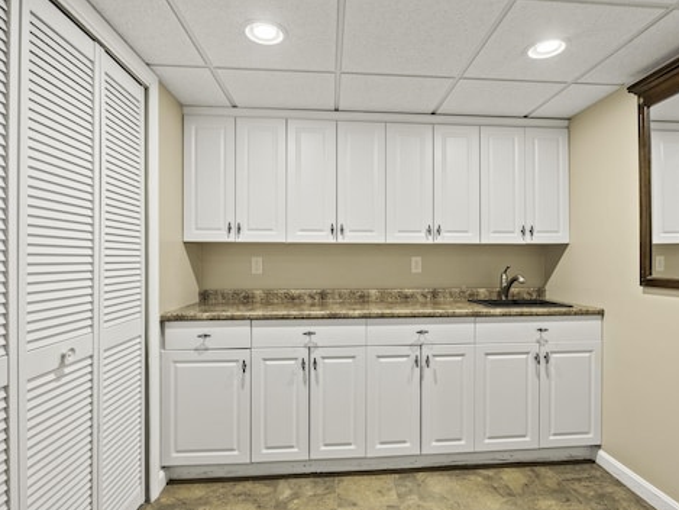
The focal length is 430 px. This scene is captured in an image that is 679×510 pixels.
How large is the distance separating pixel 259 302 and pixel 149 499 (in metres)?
1.29

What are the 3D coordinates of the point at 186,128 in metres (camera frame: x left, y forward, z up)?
(0.96, 2.80, 0.80)

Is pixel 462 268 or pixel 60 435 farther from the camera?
pixel 462 268

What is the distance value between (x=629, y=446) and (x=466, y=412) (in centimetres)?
89

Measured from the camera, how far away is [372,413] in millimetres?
2460

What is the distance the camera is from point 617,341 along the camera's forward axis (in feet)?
7.65

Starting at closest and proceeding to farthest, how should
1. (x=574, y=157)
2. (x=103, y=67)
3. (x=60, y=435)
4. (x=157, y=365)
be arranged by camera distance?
(x=60, y=435) → (x=103, y=67) → (x=157, y=365) → (x=574, y=157)

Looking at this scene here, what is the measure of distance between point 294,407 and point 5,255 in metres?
1.58

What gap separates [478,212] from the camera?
2870 mm

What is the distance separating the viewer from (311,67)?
2.15 metres

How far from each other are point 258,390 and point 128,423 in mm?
642

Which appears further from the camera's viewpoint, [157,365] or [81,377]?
[157,365]

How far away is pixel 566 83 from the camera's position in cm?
224

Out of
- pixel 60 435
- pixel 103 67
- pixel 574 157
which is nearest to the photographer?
pixel 60 435

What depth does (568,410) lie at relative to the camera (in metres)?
2.48

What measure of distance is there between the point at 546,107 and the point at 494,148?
1.32 feet

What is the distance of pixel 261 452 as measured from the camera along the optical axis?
95.8 inches

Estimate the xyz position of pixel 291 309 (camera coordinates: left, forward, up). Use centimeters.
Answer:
(29, 270, -34)

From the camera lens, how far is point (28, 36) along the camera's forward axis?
56.8 inches

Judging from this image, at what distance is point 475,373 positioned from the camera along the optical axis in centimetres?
248

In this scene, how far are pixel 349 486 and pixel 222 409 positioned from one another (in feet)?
2.71

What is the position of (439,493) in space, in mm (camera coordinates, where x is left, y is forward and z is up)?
(-540, 2225, -1278)

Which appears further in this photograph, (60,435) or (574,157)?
(574,157)
